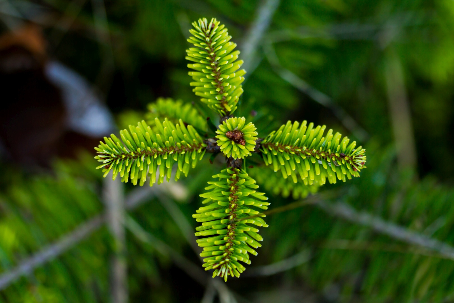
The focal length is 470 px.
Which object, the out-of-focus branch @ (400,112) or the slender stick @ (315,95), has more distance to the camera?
I'd go with the out-of-focus branch.
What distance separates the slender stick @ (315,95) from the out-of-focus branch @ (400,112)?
I'd say 11.6 centimetres.
